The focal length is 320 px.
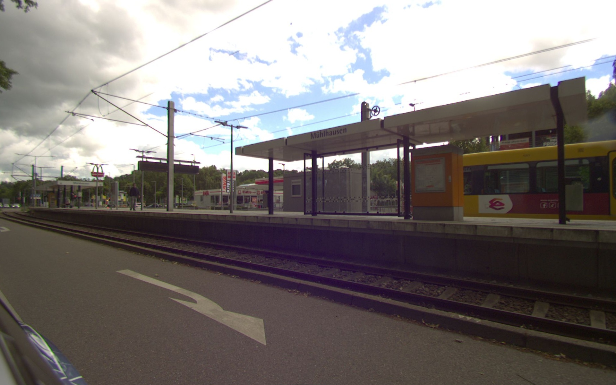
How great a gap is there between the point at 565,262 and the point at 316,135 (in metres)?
6.64

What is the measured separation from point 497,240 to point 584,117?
4.01m

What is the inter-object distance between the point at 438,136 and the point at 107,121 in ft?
54.6

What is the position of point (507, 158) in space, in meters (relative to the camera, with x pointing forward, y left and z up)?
(12.30, -7.83, 1.24)

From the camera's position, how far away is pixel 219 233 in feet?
43.1

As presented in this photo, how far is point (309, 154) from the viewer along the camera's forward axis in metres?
11.7

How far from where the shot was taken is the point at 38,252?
390 inches

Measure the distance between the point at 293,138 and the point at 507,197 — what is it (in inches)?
335

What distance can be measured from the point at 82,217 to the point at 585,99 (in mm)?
31475

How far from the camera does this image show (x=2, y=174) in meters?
45.2

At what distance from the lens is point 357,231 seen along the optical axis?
320 inches

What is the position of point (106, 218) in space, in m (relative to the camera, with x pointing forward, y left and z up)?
(22.41, 13.75, -1.81)

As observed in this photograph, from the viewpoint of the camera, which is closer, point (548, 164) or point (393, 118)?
point (393, 118)

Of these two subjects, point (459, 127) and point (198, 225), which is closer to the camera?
point (459, 127)

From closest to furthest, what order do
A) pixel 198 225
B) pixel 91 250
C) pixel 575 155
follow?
1. pixel 91 250
2. pixel 575 155
3. pixel 198 225

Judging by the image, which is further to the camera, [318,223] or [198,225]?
[198,225]

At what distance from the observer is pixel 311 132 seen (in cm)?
1002

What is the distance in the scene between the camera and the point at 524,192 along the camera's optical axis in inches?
465

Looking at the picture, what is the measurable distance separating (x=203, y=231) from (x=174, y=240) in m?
1.35

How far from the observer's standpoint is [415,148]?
9894mm

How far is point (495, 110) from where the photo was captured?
6864 millimetres

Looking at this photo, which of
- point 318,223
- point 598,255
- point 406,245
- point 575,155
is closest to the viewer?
point 598,255

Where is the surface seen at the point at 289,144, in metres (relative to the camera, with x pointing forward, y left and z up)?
(10.62, 0.45, 1.50)
